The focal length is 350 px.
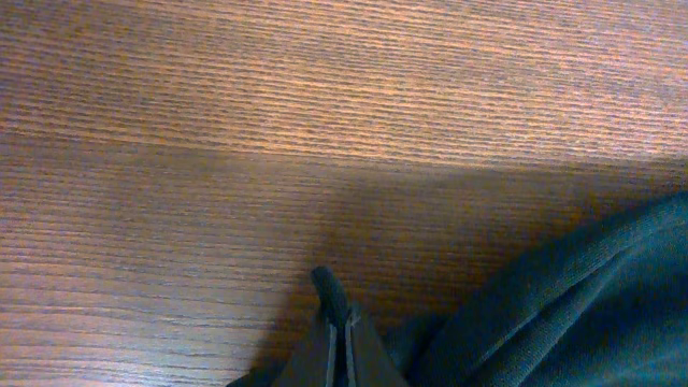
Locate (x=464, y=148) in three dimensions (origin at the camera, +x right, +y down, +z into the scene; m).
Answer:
(0.053, -0.020, 0.153)

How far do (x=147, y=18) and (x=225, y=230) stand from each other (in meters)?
0.094

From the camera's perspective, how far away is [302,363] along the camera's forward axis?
62mm

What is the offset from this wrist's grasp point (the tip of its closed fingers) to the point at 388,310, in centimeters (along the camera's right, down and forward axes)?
(2.1, 1.8, 6.0)

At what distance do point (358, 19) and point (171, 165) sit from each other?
0.330 feet

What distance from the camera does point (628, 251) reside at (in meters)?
0.151

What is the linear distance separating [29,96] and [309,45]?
117 mm

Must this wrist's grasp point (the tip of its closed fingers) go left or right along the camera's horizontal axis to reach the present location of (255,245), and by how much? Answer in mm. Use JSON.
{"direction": "left", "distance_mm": 38}

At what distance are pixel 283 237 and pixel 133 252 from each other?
2.52 inches

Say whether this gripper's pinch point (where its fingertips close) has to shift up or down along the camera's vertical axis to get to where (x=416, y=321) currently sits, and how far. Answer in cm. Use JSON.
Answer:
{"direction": "down", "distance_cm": 2.3}

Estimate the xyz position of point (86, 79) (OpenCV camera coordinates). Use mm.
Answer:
(-107, -48, 144)

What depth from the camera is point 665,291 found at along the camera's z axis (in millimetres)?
156

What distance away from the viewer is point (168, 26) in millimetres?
144

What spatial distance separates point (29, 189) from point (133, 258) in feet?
0.168

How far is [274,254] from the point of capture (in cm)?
15.1

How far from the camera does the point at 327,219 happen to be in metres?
0.152

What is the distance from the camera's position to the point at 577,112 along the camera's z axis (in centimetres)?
15.5

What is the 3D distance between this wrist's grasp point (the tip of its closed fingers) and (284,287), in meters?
0.063

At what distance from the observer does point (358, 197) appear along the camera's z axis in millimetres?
152

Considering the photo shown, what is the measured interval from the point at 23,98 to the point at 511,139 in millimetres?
207

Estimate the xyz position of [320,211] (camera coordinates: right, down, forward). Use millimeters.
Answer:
(-10, 7, 151)

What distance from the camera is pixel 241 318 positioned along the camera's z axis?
0.499 ft
